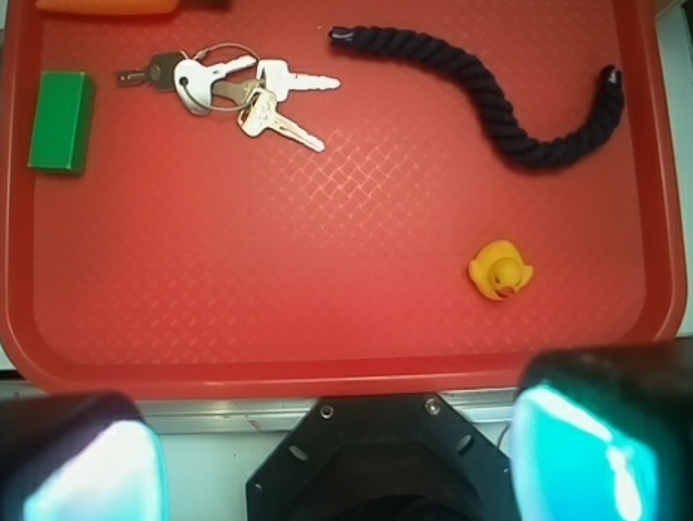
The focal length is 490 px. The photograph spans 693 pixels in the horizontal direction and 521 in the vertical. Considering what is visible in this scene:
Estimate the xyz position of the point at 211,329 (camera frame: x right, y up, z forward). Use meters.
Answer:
(-0.079, -0.040, 0.286)

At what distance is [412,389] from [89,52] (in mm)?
282

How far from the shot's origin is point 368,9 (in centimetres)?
30.0

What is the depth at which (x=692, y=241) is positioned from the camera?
0.985 ft

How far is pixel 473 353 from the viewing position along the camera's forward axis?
0.951ft

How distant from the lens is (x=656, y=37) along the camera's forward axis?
0.285 metres

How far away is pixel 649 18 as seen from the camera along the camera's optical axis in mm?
287

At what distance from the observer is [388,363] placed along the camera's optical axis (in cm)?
28.2

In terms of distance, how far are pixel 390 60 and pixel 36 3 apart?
22.4 cm

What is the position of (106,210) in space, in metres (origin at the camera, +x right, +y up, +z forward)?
(-0.144, 0.030, 0.289)

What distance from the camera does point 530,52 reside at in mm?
300

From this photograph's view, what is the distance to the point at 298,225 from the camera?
0.956 ft

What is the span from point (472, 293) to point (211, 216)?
16.1cm

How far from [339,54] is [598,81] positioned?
0.163m

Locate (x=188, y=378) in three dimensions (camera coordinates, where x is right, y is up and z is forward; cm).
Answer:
(-8.9, -6.6, 27.4)

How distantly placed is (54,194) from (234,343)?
14.2 cm

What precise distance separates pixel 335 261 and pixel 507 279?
100mm

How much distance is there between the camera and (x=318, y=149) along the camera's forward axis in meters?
0.294
